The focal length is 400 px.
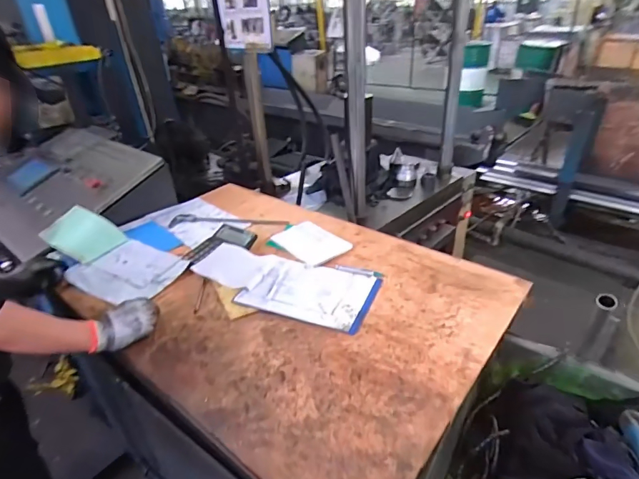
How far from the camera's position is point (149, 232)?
141.9 cm

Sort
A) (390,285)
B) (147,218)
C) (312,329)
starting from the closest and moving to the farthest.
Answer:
(312,329) < (390,285) < (147,218)

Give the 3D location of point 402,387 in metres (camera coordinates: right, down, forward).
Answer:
(0.159, 0.281, 0.766)

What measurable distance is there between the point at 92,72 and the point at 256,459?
2.198m

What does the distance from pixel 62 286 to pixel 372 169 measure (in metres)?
1.442

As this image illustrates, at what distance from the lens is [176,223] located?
149.9 centimetres

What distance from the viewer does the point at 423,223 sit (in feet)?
6.630

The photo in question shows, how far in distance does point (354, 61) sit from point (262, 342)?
92.8cm

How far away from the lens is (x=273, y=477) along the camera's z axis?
2.076 ft

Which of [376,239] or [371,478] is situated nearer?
[371,478]

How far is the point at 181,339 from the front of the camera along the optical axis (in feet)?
3.056

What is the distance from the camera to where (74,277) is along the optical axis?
1.218m

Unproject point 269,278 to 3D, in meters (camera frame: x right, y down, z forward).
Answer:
(-0.134, 0.105, 1.085)

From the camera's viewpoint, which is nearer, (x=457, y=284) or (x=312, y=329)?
(x=312, y=329)

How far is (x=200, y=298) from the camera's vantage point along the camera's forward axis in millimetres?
1076

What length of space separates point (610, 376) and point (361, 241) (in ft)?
2.283

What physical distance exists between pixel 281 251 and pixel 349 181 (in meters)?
0.471

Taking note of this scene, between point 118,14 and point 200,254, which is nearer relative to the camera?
point 200,254

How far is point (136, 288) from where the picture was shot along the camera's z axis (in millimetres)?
1206

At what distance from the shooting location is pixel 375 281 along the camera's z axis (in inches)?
42.01

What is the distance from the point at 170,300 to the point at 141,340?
15.6 cm

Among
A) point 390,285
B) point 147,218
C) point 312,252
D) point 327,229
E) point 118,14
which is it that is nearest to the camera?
point 390,285

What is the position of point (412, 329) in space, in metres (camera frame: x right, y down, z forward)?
(0.206, 0.201, 0.895)
